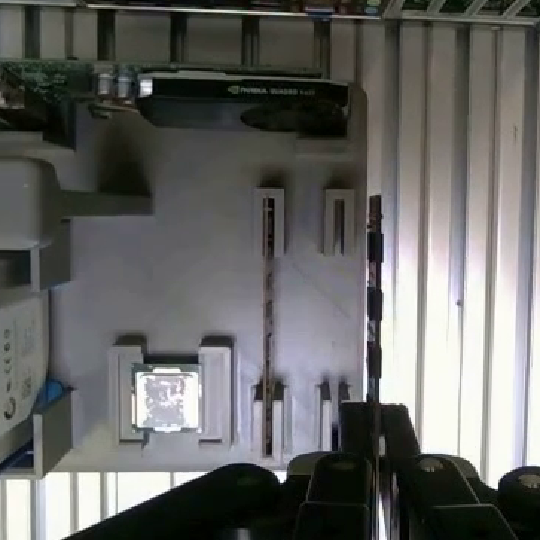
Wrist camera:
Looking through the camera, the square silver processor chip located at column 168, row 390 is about thirty-one centimetres away.
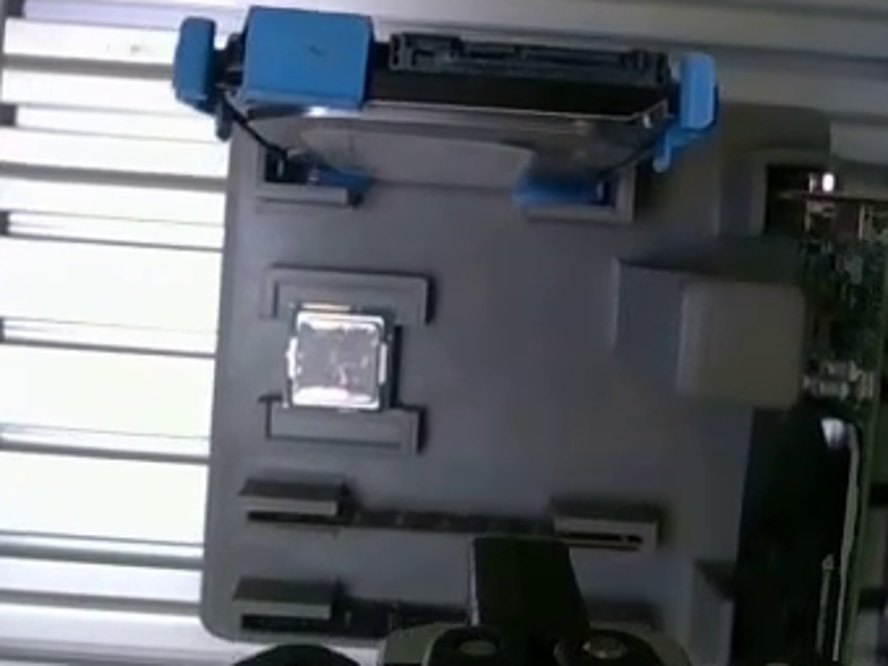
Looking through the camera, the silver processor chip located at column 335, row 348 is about thirty-six centimetres away.
